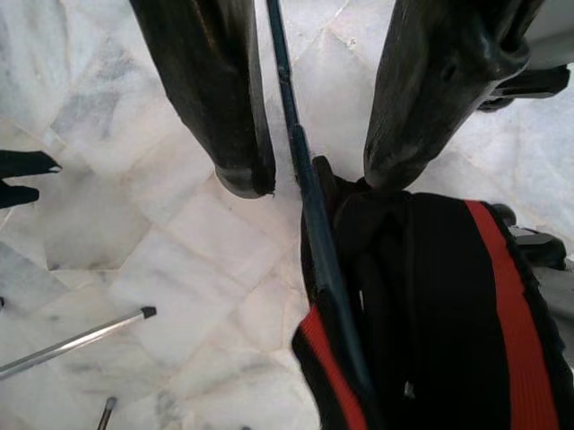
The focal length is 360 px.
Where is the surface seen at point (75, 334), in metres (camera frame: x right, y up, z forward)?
(-0.576, -0.312, 0.968)

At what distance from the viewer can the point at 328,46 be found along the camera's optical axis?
70.0 centimetres

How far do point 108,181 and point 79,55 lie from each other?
278mm

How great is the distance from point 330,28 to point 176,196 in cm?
48.5

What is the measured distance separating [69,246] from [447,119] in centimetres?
101.9

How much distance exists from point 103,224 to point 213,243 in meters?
0.283

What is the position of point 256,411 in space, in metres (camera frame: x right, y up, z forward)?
(-0.081, -0.516, 0.959)

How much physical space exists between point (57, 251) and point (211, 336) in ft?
1.479

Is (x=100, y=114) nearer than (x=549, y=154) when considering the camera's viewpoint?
No

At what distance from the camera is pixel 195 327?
911 millimetres

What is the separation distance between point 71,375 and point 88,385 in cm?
5.5

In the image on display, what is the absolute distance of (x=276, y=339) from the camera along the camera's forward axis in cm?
89.0

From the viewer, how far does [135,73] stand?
0.771m

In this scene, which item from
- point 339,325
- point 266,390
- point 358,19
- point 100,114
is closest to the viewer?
point 339,325

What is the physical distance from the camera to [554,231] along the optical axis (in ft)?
2.369

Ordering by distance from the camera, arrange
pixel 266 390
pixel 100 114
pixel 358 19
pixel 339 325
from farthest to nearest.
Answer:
pixel 266 390, pixel 100 114, pixel 358 19, pixel 339 325

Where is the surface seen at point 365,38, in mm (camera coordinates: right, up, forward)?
(152, 354, 689)

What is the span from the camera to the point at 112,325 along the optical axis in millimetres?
843

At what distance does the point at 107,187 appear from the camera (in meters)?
0.847

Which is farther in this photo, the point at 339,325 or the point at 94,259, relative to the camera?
the point at 94,259

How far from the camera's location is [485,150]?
2.290 feet

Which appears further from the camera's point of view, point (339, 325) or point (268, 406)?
point (268, 406)

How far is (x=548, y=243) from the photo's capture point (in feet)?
1.181
